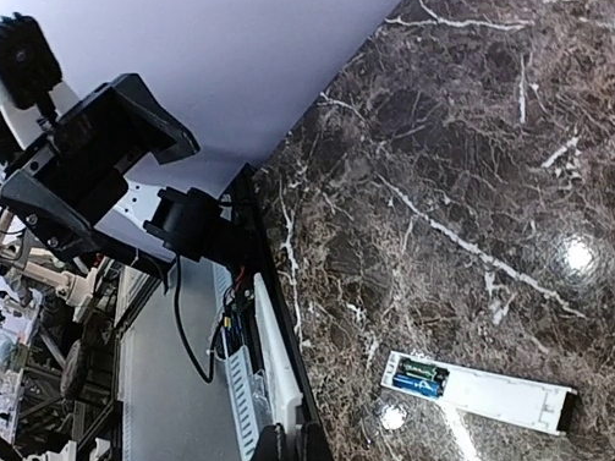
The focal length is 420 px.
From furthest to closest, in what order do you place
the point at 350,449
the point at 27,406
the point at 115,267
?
the point at 27,406
the point at 115,267
the point at 350,449

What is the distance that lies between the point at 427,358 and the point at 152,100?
27.6 cm

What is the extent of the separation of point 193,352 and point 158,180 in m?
0.32

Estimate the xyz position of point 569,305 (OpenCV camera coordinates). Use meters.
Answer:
(0.179, 0.051, 0.246)

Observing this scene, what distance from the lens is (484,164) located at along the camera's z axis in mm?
353

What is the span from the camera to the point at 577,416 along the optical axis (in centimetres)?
20.9

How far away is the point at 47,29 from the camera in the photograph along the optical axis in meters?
0.52

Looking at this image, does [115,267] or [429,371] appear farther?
[115,267]

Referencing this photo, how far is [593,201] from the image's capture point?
0.26 m

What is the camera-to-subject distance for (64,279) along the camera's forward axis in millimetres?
1235

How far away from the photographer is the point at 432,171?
0.40 m

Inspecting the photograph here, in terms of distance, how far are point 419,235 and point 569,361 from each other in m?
0.18

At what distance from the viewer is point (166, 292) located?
0.80 m

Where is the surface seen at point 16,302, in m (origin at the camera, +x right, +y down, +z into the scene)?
(-2.583, 0.647, 3.070)

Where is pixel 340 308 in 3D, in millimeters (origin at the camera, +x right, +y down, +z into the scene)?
(34, 80, 422)

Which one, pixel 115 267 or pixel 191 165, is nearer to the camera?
pixel 191 165

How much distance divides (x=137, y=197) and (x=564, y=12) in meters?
0.55

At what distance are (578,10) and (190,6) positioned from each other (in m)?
0.53

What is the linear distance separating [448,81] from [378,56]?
0.17 metres

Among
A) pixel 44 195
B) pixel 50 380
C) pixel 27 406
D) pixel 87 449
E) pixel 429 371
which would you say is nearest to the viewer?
pixel 44 195

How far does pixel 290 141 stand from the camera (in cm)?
67.0

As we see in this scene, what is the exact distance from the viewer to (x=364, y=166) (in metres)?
0.49

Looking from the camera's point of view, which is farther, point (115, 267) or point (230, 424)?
point (115, 267)
